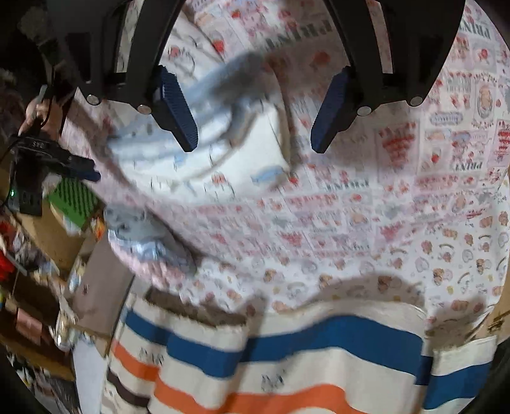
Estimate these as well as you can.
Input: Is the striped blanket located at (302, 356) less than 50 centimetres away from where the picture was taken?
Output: yes
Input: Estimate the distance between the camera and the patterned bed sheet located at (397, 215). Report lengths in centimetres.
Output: 22.1
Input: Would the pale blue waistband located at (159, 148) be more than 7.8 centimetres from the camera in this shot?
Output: yes
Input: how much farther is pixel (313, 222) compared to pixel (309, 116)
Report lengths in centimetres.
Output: 12.7
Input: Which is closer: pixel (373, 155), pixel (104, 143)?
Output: pixel (373, 155)
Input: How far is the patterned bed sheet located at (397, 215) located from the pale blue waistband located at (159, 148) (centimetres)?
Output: 31.8
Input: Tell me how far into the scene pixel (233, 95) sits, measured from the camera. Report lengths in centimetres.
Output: 13.7
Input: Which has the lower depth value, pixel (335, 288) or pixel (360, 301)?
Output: pixel (360, 301)
